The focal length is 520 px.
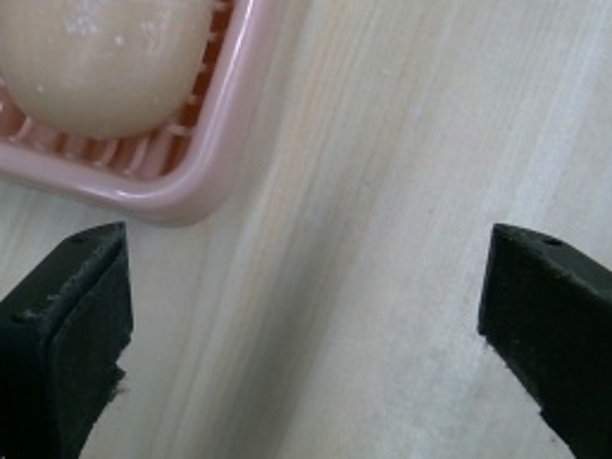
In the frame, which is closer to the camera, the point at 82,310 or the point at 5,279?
the point at 82,310

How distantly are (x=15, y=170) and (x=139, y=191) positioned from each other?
1.34 inches

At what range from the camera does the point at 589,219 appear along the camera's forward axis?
16.8 centimetres

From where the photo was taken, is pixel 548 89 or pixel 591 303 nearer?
pixel 591 303

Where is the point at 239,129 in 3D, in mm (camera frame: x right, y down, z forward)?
(-19, -28, 145)

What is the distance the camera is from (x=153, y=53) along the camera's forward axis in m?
0.123

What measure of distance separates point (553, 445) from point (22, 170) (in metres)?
0.174

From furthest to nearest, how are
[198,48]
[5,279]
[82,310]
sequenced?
1. [5,279]
2. [198,48]
3. [82,310]

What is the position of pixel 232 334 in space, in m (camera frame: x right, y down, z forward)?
(-0.023, 0.033, 0.161)

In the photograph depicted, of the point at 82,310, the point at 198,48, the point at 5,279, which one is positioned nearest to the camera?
the point at 82,310

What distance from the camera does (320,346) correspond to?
0.531 ft

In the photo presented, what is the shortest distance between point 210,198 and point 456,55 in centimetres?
9.2

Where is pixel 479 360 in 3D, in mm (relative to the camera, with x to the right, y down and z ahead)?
(53, 40, 164)

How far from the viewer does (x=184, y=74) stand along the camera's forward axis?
13.0 cm

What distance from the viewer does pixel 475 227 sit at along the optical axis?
166mm

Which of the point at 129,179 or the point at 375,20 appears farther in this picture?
the point at 375,20

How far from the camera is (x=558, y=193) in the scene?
168 mm

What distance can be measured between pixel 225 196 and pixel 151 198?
0.103ft

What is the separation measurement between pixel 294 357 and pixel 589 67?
131mm

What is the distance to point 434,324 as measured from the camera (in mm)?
164

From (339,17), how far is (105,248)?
0.390 ft

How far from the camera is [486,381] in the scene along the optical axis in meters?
0.164

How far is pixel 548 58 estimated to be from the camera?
0.170 meters
